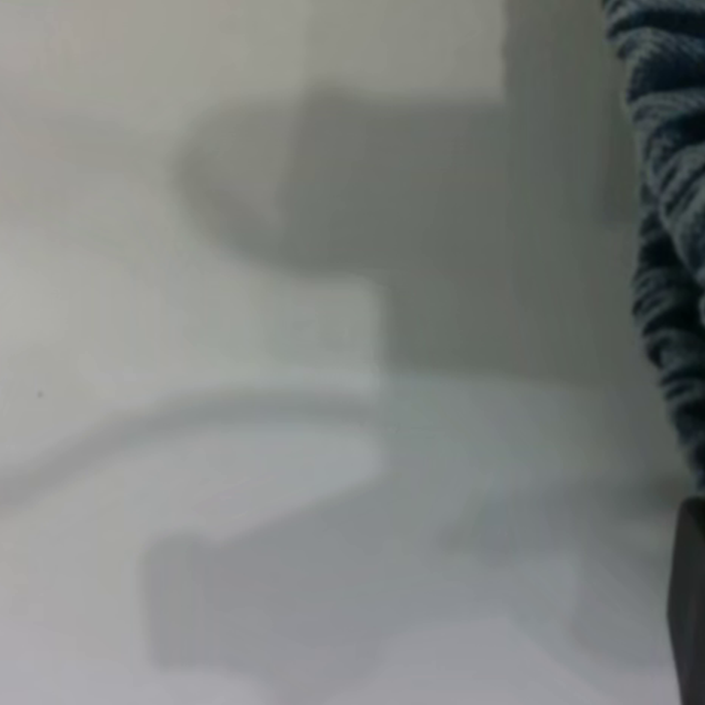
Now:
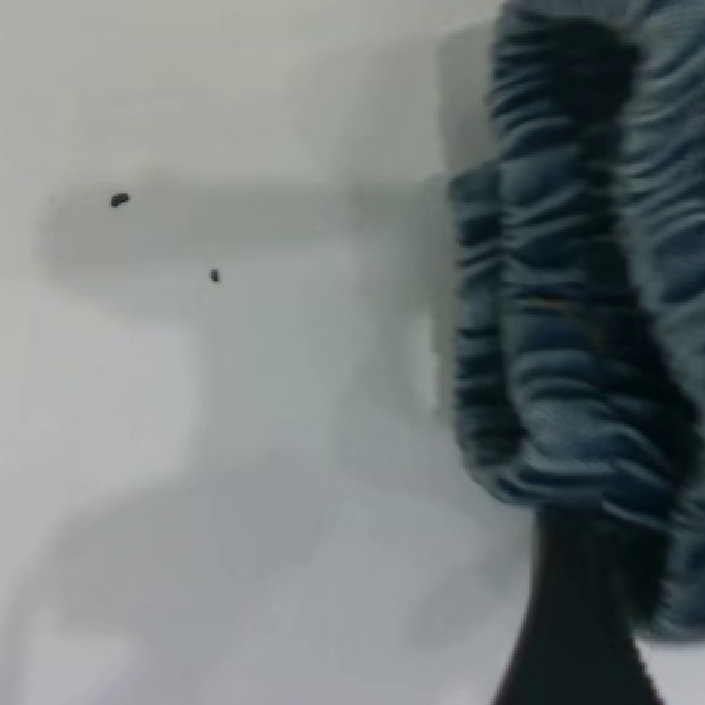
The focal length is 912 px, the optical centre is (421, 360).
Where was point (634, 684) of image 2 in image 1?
on the gripper
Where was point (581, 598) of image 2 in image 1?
on the gripper
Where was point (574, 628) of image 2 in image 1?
on the gripper
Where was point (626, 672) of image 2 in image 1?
on the gripper
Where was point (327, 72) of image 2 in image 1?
out of view
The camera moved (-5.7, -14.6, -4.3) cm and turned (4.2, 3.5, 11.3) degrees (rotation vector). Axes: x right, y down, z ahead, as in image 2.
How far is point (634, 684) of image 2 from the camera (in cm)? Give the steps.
Match in image 1: it moves with the camera, so can't triangulate
Depth by eye ≈ 8.5 cm
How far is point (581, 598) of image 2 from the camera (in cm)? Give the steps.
Match in image 1: it moves with the camera, so can't triangulate
Depth by eye ≈ 10.0 cm
